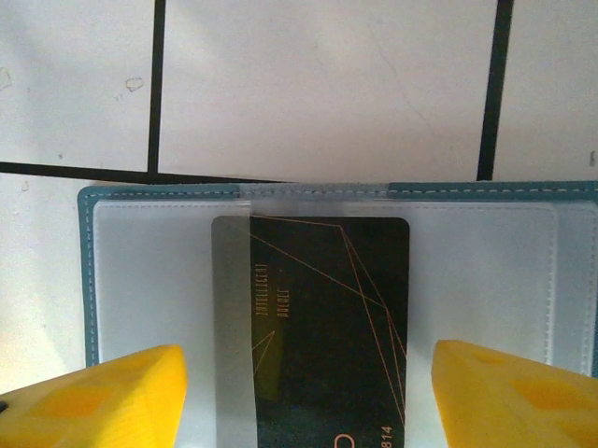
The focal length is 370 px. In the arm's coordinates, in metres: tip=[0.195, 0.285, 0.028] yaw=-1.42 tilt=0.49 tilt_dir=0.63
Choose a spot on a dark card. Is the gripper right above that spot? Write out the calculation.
Dark card: pixel (331, 275)
Going straight down, the gripper lands at: (316, 347)
Error right in the image ≈ 0.004 m
Error up in the image ≈ 0.021 m
Image right, in the arm's axes = (cos(yaw), sin(yaw)) = (cos(-1.42), sin(-1.42)) = (0.150, -0.989)
Image up, in the arm's axes = (-sin(yaw), cos(yaw)) = (0.989, 0.150)
Move = error right · image right + error up · image up = 0.004 · (0.150, -0.989) + 0.021 · (0.989, 0.150) = (0.021, -0.001) m
New position = tip + move = (0.195, 0.285) + (0.021, -0.001) = (0.216, 0.284) m
Distance to move = √(0.021² + (-0.001)²) = 0.021 m
Lined up (within 0.02 m)? 0.021 ≥ 0.02, so no
